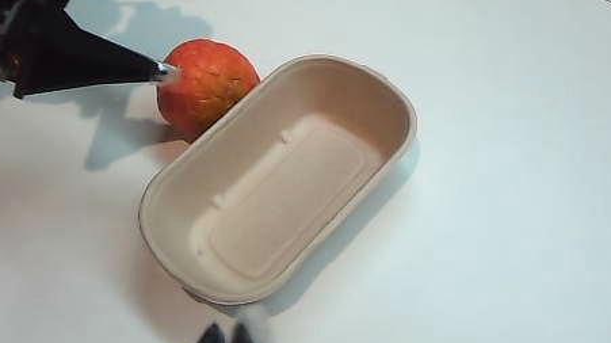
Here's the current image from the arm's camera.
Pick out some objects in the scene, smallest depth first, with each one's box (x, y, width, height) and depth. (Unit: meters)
beige tray: [138, 56, 278, 248]; 0.424 m
orange fruit: [157, 39, 102, 101]; 0.427 m

